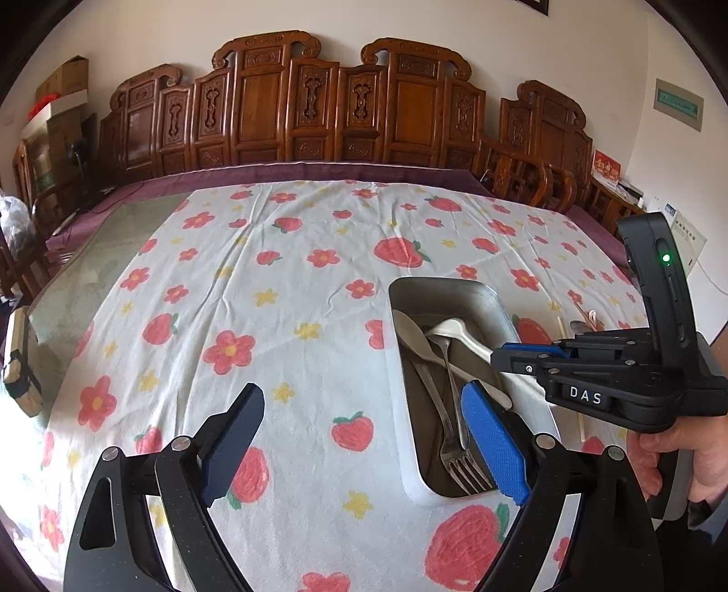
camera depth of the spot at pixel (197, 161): 104 cm
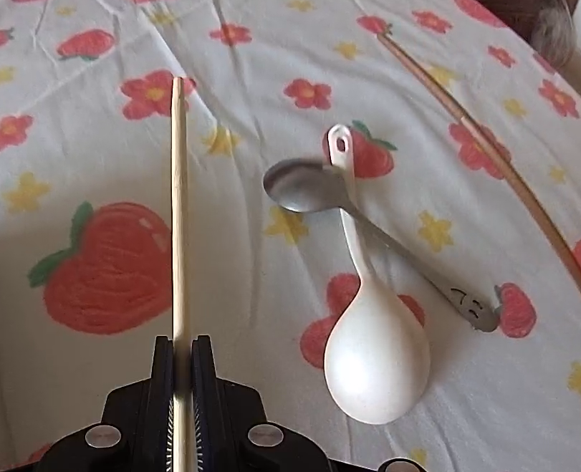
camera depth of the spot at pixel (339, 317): 22 cm
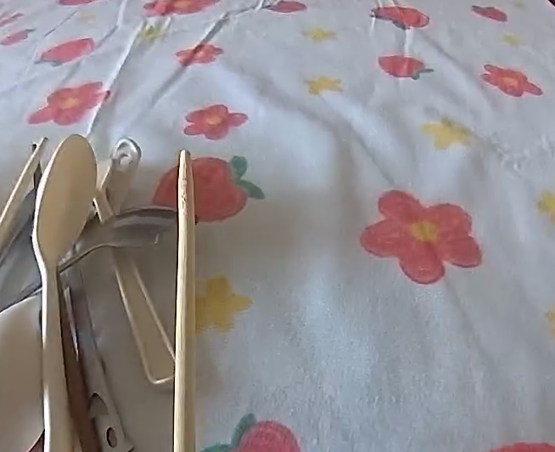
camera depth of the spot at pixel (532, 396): 17 cm
